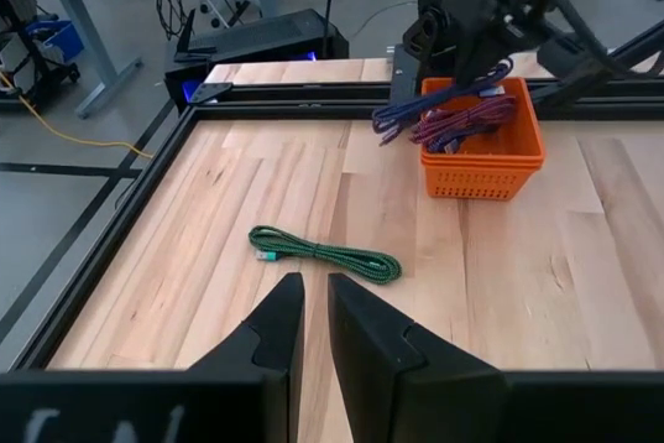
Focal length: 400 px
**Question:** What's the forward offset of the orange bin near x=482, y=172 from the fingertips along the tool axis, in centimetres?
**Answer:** 30.4 centimetres

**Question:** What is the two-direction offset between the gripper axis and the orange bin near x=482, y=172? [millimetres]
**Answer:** 193 millimetres to the right / 34 millimetres down

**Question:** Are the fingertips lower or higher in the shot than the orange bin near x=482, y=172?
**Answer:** lower

